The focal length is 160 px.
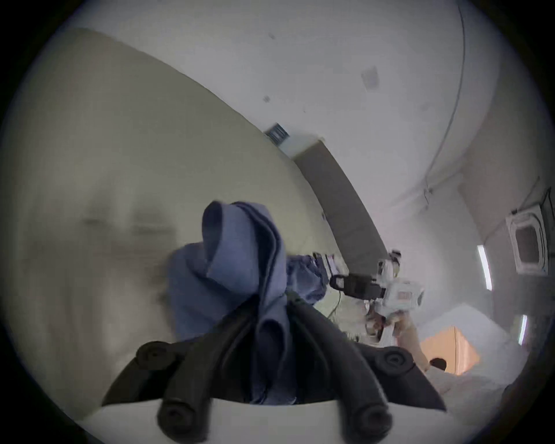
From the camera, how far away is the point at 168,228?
219 millimetres

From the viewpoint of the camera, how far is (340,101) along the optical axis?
3.345 feet

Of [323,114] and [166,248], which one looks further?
[323,114]

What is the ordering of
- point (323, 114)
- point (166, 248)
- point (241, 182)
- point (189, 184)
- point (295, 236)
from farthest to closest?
point (323, 114) > point (295, 236) > point (241, 182) > point (189, 184) > point (166, 248)

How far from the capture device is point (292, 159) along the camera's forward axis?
4.273 feet

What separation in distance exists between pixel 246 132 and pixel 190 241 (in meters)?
0.726

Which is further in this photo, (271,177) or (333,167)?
(333,167)

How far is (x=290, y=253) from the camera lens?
502mm

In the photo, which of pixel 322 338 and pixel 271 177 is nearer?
pixel 322 338

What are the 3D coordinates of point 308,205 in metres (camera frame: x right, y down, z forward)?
(0.173, -0.095, 0.904)

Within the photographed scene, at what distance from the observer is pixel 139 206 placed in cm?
18.7

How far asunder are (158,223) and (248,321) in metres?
0.214

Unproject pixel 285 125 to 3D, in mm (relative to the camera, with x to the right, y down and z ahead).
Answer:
(60, -753, 1121)

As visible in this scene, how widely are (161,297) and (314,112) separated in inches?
54.95

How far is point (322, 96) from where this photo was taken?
945mm

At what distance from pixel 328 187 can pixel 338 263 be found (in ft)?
1.754

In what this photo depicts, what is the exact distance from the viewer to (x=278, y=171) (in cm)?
83.2

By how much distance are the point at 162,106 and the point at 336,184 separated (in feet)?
3.497

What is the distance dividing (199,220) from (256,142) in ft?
2.229

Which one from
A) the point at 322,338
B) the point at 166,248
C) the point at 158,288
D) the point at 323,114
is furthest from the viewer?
the point at 323,114

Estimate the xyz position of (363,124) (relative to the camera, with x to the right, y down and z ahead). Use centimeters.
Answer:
(86.0, -98.6, 130.8)

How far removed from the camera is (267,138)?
1.061m

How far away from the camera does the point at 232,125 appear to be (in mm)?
664
